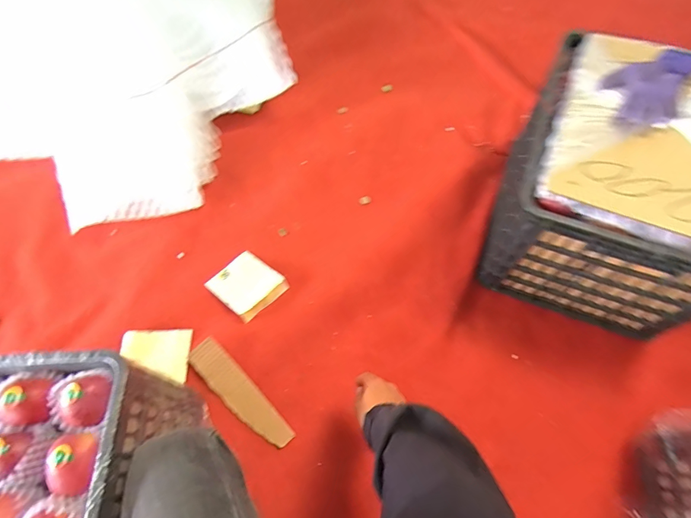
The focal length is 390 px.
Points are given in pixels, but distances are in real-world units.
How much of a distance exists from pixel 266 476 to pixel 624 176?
2.599ft

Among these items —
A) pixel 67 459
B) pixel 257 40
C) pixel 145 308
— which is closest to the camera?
pixel 67 459

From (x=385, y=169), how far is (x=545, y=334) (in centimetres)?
54.5

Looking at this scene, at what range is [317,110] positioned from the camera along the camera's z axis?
3.543ft

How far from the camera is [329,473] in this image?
707mm

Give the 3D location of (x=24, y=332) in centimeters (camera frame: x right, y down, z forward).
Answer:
(-69.4, 15.8, 83.9)

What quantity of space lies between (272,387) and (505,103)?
98.6 cm

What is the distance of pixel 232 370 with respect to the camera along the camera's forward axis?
761 millimetres

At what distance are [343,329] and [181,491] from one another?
0.434 m

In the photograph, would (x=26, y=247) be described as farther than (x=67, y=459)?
Yes

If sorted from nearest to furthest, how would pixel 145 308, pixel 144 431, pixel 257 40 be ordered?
pixel 144 431, pixel 145 308, pixel 257 40

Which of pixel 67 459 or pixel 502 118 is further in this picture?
pixel 502 118

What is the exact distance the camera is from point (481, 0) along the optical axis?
1.340 m

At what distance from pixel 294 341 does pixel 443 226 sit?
0.445 m

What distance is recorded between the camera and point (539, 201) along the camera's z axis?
624 millimetres

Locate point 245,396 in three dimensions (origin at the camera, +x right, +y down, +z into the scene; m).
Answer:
(-0.192, 0.265, 0.746)

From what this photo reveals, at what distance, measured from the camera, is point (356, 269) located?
2.884ft

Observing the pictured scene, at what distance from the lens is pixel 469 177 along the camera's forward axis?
1005mm

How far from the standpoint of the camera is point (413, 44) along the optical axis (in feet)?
4.179

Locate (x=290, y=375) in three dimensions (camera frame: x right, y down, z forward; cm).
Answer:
(-10.9, 23.3, 77.8)

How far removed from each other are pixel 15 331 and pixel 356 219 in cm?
79.3

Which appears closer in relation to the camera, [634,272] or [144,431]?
[144,431]

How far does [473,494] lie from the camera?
34.7 cm
